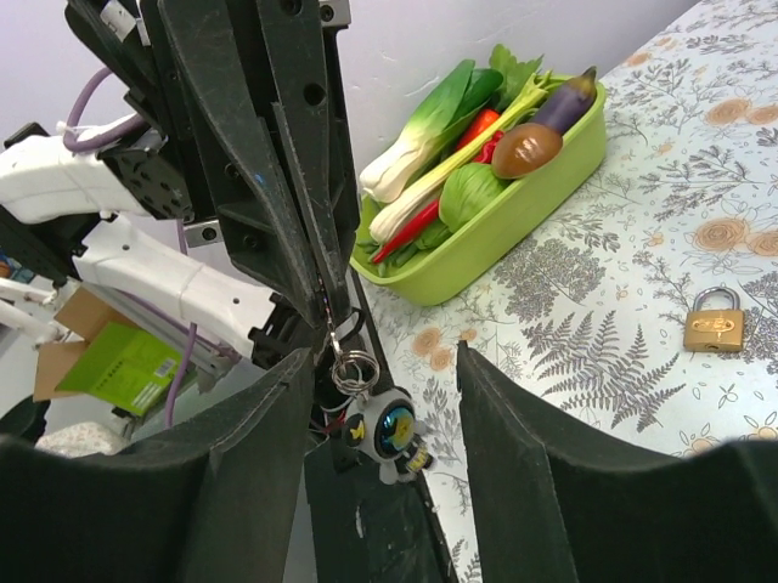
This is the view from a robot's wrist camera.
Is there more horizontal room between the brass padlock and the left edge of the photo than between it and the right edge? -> Yes
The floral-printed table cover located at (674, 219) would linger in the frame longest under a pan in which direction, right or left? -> Right
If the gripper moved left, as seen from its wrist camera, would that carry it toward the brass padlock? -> No
